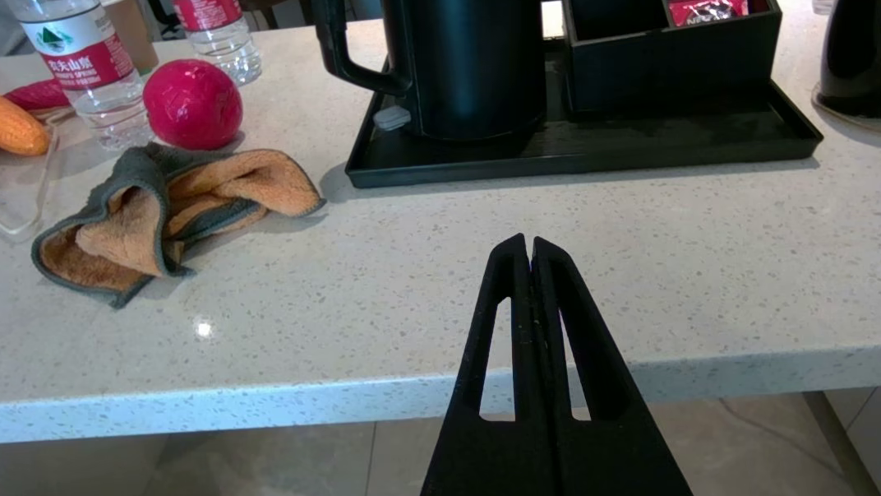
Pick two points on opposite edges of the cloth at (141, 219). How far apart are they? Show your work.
Real span ≈ 19.6 cm
Endpoints: (40, 270), (279, 151)
Span in the image = √((279 - 40)² + (270 - 151)²) = 267 px
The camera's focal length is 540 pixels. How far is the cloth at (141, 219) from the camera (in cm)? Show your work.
Distance from the camera = focal length × real span / span in the image = 540 × 19.6 / 267 = 39.6 cm
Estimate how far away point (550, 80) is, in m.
0.535
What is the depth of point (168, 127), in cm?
46.0
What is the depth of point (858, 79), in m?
0.415
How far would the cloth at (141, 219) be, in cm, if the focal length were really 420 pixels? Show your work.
Distance from the camera = focal length × real span / span in the image = 420 × 19.6 / 267 = 30.8 cm
